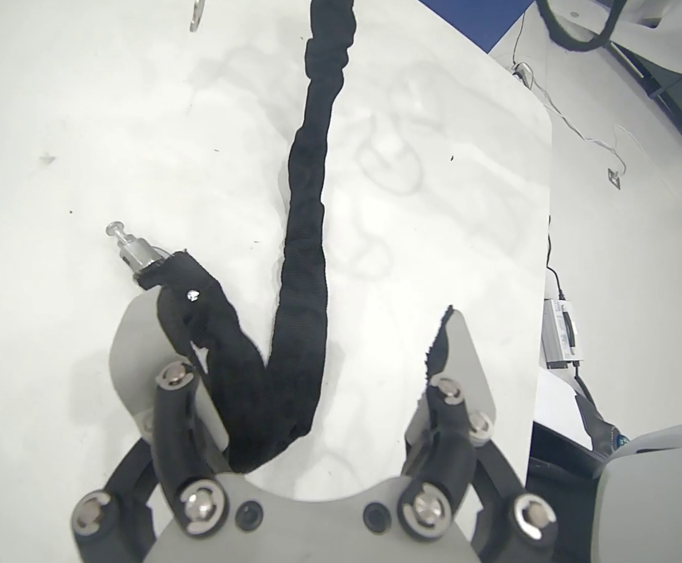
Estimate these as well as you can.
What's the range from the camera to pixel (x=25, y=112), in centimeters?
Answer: 17.1 centimeters
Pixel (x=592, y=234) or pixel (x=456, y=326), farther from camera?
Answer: pixel (x=592, y=234)
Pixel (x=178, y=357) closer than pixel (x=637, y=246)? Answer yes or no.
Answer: yes
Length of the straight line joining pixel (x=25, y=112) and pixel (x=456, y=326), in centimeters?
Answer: 28.5 centimeters
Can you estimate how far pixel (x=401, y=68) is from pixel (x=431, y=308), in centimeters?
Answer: 27.7 centimeters
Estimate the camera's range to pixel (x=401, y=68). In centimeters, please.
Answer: 34.9 centimeters
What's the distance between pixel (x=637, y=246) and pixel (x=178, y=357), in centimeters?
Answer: 261.1 centimeters
